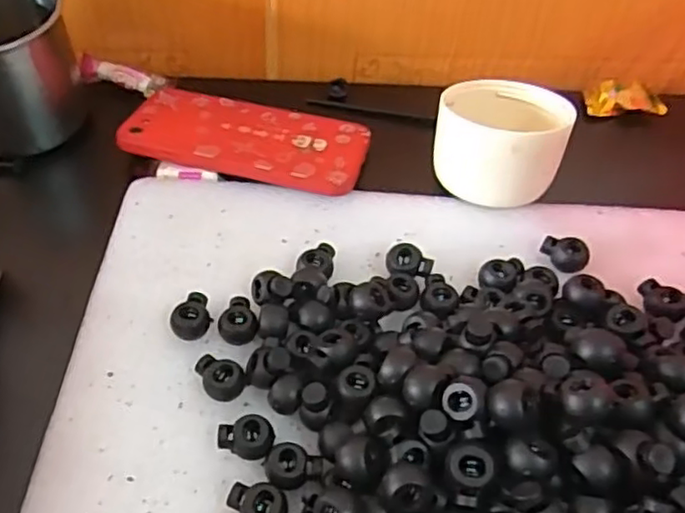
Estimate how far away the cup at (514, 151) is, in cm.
35.6
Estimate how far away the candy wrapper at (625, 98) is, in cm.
41.9
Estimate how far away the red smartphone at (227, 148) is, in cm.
38.6
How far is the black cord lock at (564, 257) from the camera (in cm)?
32.9
